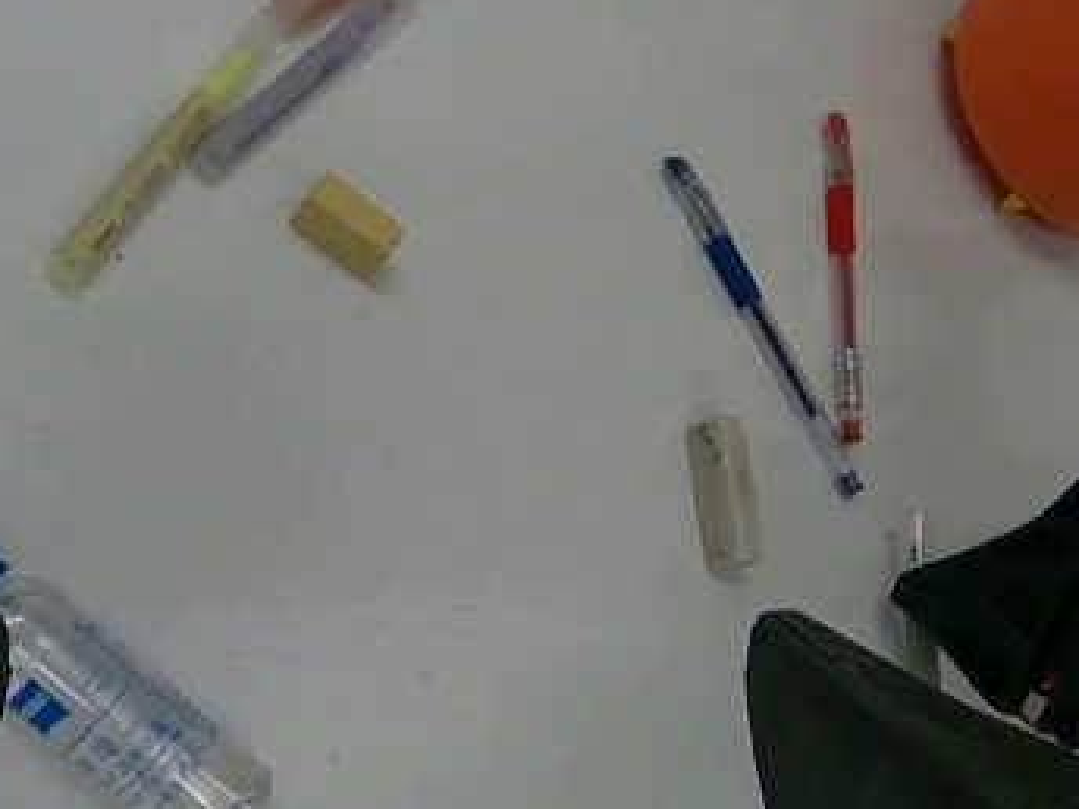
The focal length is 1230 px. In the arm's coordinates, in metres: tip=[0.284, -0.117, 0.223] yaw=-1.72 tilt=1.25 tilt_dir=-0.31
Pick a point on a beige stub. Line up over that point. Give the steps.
Beige stub: pixel (722, 490)
Where the gripper would land: (52, 776)
Error right in the picture ≈ 0.217 m
Error up in the picture ≈ 0.108 m
Picture right, in the arm's axes = (cos(yaw), sin(yaw)) = (cos(-1.72), sin(-1.72)) = (-0.149, -0.989)
Picture up, in the arm's axes = (-sin(yaw), cos(yaw)) = (0.989, -0.149)
Move = error right × picture right + error up × picture up = 0.217 × (-0.149, -0.989) + 0.108 × (0.989, -0.149) = (0.074, -0.231) m
Target = tip + move = (0.284, -0.117) + (0.074, -0.231) = (0.358, -0.348) m
Length of the move = √(0.074² + (-0.231)²) = 0.243 m
Lined up before the move (within 0.02 m)? 0.243 ≥ 0.02, so no
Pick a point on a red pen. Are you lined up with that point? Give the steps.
Red pen: pixel (845, 268)
Where the gripper would land: (52, 776)
Error right in the picture ≈ 0.296 m
Error up in the picture ≈ 0.217 m
Picture right, in the arm's axes = (cos(yaw), sin(yaw)) = (cos(-1.72), sin(-1.72)) = (-0.149, -0.989)
Picture up, in the arm's axes = (-sin(yaw), cos(yaw)) = (0.989, -0.149)
Move = error right × picture right + error up × picture up = 0.296 × (-0.149, -0.989) + 0.217 × (0.989, -0.149) = (0.171, -0.325) m
Target = tip + move = (0.284, -0.117) + (0.171, -0.325) = (0.455, -0.442) m
Length of the move = √(0.171² + (-0.325)²) = 0.367 m
Lined up (within 0.02 m)? 0.367 ≥ 0.02, so no
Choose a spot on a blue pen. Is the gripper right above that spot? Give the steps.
Blue pen: pixel (757, 321)
Where the gripper would land: (52, 776)
Error right in the picture ≈ 0.247 m
Error up in the picture ≈ 0.184 m
Picture right, in the arm's axes = (cos(yaw), sin(yaw)) = (cos(-1.72), sin(-1.72)) = (-0.149, -0.989)
Picture up, in the arm's axes = (-sin(yaw), cos(yaw)) = (0.989, -0.149)
Move = error right × picture right + error up × picture up = 0.247 × (-0.149, -0.989) + 0.184 × (0.989, -0.149) = (0.145, -0.272) m
Target = tip + move = (0.284, -0.117) + (0.145, -0.272) = (0.429, -0.389) m
Length of the move = √(0.145² + (-0.272)²) = 0.308 m
Lined up (within 0.02 m)? 0.308 ≥ 0.02, so no
